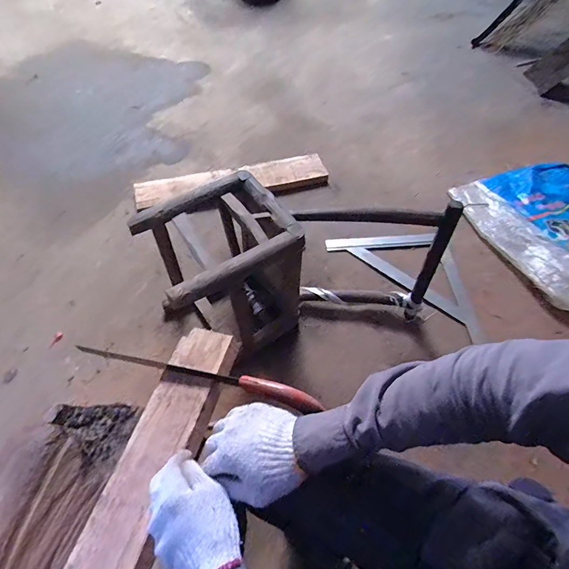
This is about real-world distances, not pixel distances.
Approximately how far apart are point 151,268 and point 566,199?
4.616 ft

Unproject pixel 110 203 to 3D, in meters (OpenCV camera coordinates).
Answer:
(-0.572, -0.266, 1.270)

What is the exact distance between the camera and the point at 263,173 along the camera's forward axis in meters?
1.397

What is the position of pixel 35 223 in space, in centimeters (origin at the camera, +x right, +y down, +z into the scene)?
(-76.7, -18.9, 119.3)

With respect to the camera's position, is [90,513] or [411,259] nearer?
[90,513]

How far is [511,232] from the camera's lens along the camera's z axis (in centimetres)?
127.8

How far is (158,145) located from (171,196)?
36.7 centimetres

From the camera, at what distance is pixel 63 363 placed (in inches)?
39.59

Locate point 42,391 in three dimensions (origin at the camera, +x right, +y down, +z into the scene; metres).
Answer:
(-0.607, 0.269, 0.970)

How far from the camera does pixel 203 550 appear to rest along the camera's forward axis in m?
0.399

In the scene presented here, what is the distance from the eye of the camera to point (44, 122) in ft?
4.985

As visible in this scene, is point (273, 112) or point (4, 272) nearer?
point (4, 272)

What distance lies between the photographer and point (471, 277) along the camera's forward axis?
120.2cm

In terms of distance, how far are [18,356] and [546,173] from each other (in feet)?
5.783

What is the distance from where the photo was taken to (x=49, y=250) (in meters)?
1.169

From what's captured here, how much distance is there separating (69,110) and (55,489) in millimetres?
1509

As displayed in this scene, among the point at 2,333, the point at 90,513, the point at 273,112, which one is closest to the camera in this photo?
the point at 90,513

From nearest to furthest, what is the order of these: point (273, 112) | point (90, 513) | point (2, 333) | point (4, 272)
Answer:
point (90, 513) → point (2, 333) → point (4, 272) → point (273, 112)

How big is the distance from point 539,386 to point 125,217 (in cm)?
123.3

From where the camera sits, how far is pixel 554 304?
45.02 inches

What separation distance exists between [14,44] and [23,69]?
11.69 inches

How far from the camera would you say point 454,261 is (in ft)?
3.999

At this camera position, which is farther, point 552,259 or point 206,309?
point 552,259
